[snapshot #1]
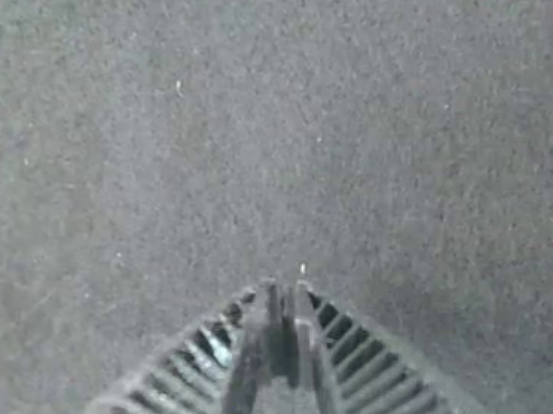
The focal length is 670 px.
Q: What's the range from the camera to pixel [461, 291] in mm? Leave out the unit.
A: 134
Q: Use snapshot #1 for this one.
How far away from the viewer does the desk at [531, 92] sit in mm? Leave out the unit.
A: 133
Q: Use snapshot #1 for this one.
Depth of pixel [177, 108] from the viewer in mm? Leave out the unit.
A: 150
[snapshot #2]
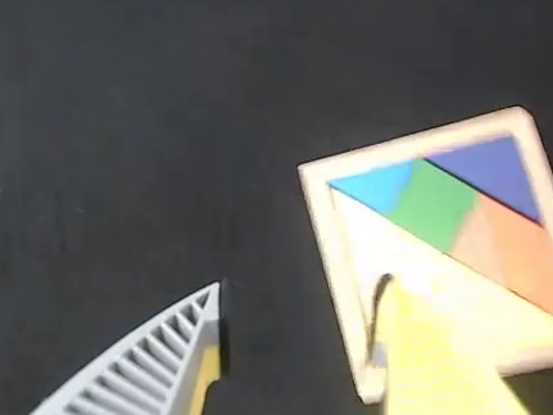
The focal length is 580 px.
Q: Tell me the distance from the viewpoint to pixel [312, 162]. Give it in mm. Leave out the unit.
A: 314
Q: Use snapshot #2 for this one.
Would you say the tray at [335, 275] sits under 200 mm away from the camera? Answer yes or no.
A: No
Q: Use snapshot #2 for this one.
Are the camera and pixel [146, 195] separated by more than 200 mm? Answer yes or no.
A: Yes
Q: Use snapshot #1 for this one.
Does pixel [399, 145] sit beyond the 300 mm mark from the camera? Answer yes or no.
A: No
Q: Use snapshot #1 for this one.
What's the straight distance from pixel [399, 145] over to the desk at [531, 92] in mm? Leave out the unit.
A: 28
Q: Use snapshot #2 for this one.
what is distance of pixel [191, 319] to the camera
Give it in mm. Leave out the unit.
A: 118
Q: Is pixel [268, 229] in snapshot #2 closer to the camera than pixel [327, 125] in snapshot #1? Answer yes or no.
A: No
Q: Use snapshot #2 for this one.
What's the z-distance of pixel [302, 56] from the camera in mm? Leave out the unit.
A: 326
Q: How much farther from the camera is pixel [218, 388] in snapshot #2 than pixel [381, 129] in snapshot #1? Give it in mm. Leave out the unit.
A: 157
